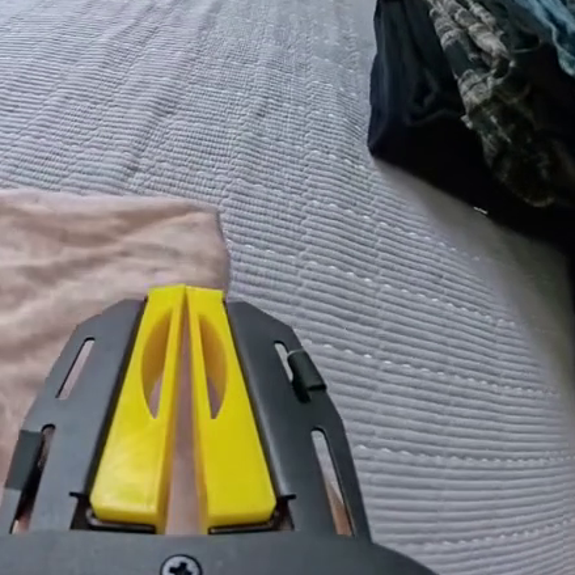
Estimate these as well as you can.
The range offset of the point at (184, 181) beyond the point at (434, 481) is 0.04 metres.
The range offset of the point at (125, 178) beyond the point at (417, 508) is 0.04 metres.
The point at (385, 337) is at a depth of 0.31 metres.
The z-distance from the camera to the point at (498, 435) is 0.31 metres.
